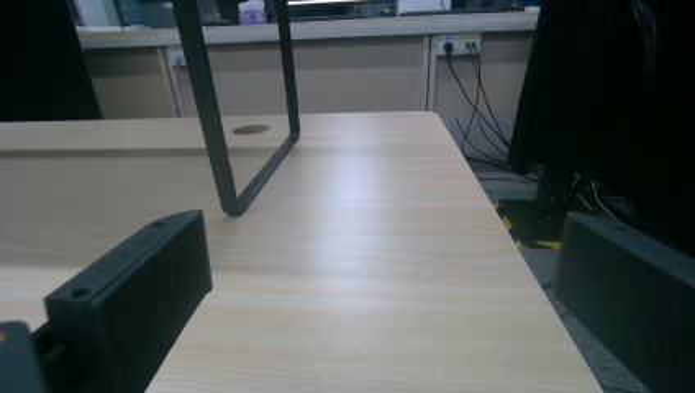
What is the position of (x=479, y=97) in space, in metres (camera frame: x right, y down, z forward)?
(0.534, -0.399, 1.432)

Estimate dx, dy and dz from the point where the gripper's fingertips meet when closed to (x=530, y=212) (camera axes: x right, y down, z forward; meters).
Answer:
(0.669, 0.051, 1.202)

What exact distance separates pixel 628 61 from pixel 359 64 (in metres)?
0.87

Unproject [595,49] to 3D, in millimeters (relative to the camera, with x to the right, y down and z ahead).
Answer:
(671, -396, 954)

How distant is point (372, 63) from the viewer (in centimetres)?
140.4

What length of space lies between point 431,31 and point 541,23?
1.291 feet

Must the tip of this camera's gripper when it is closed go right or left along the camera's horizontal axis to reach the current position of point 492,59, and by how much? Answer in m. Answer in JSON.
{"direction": "right", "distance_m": 0.551}

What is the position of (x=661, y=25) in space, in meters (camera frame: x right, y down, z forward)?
(0.831, -0.453, 0.939)

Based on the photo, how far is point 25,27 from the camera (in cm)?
109.2

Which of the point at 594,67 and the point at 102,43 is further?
the point at 102,43

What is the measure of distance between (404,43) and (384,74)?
0.14m

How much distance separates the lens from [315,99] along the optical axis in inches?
58.69

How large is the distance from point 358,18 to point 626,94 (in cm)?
102.4

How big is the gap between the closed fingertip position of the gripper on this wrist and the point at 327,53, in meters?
1.42

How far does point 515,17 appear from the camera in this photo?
1.29 meters

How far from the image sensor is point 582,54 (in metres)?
0.97

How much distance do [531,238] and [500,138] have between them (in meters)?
0.50

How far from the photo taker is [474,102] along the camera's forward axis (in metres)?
1.44

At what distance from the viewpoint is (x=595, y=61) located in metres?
0.96

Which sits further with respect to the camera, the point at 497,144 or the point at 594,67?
the point at 497,144

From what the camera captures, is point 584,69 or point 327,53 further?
point 327,53

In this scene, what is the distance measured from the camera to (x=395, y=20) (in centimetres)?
135.9

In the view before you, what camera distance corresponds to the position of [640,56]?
1001 millimetres

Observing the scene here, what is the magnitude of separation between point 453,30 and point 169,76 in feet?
3.85
